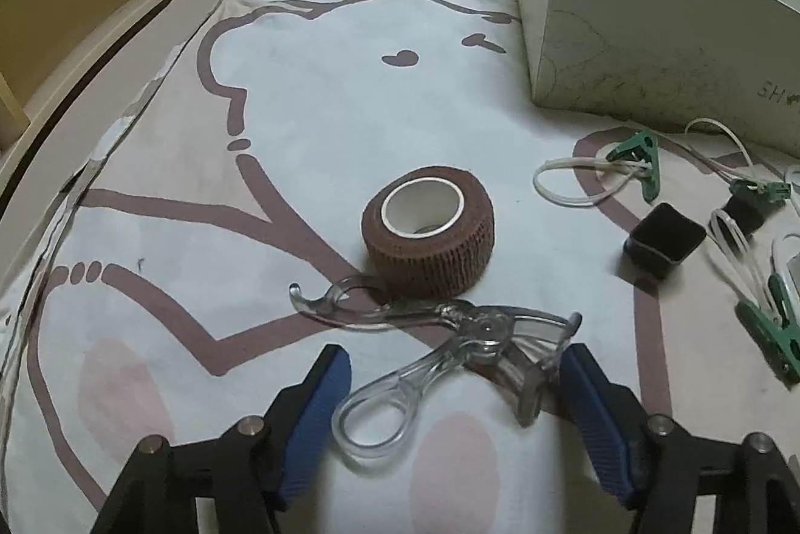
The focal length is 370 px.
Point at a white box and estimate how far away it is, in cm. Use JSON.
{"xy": [649, 34], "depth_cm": 15.2}
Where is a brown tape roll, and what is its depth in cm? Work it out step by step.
Pixel: (430, 226)
Endpoints: (373, 263), (491, 204)
Apparent size = √((491 − 373)² + (263 − 204)²) = 132 px
Physical size ≈ 4.4 cm
Distance = focal length × physical size ÷ apparent size = 370 × 4.4 ÷ 132 = 12.3 cm
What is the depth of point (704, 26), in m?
0.14
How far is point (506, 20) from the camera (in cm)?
26.4
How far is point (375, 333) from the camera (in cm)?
12.5
